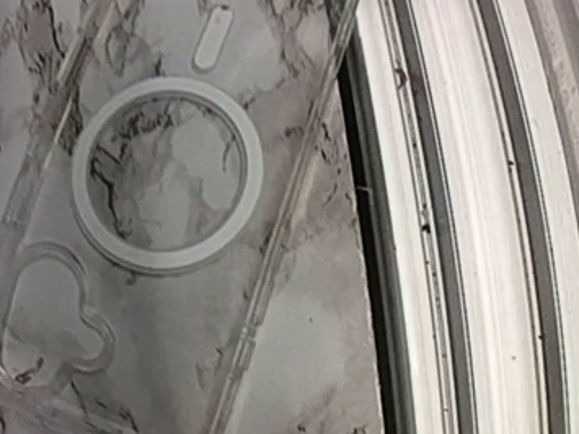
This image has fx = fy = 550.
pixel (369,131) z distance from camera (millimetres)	153
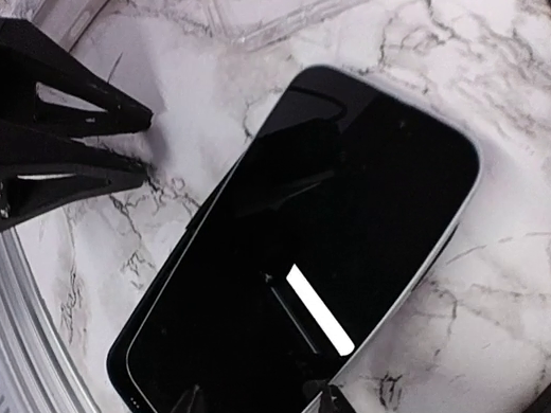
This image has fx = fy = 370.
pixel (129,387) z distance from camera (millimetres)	135
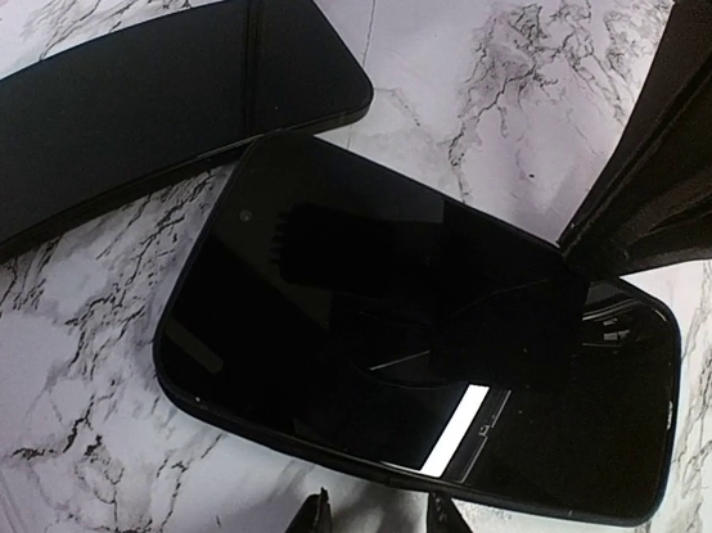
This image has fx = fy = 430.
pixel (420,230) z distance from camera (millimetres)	106
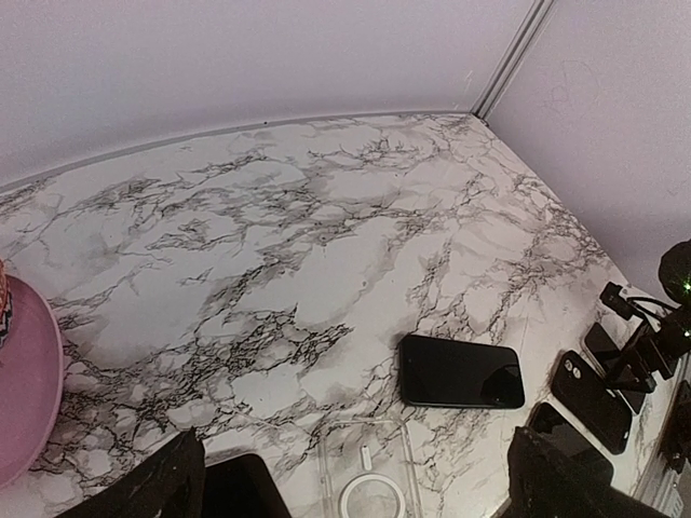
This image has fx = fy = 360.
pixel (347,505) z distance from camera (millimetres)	246
